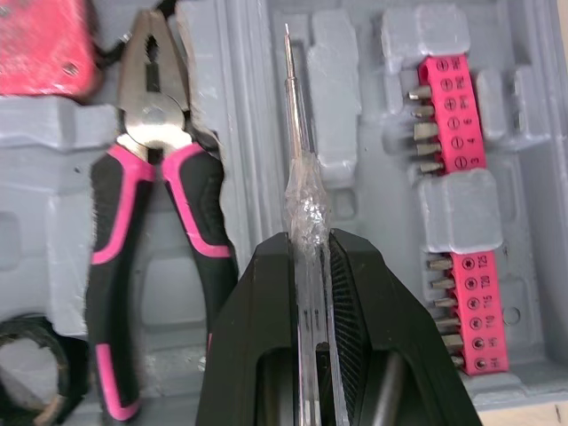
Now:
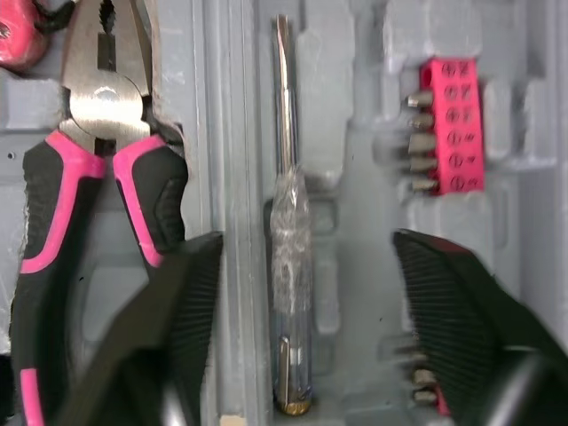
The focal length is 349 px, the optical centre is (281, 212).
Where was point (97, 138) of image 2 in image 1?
[148, 148]
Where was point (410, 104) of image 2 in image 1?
[411, 97]
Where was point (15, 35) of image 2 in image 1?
[81, 71]
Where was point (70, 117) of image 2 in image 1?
[125, 133]
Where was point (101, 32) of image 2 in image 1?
[147, 62]
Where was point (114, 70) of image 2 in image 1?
[159, 91]
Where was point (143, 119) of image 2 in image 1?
[184, 130]
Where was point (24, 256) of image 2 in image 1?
[94, 250]
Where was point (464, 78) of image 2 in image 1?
[457, 71]
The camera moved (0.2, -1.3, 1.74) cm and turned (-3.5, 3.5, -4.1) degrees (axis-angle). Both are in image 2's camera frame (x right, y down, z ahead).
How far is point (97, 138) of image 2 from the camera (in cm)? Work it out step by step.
Same point in image 1: (148, 148)
Lens distortion: small
Corrected for the turn = (148, 148) rotated by (3.5, -3.5, 4.1) degrees = (127, 113)
Parallax in x = 127 - 97 = 30 px
Pixels from centre = 127 - 281 = -154 px
Depth = (focal length * move right - pixels from centre * move ahead) / parallax = (349 * 0.2 - (-154) * 1.74) / 30 = (69.8 - (-267.96)) / 30 = 337.76 / 30 = 11.3 cm
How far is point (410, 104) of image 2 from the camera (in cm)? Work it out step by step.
Same point in image 1: (411, 97)
Lens distortion: small
Corrected for the turn = (411, 97) rotated by (3.5, -3.5, 4.1) degrees = (398, 85)
Parallax in y = 85 - 104 = -19 px
Pixels from centre = 85 - 212 = -127 px
Depth = (focal length * move down - pixels from centre * move ahead) / parallax = (349 * (-1.3) - (-127) * 1.74) / (-19) = (-453.7 - (-220.98)) / (-19) = -232.72 / (-19) = 12.2 cm
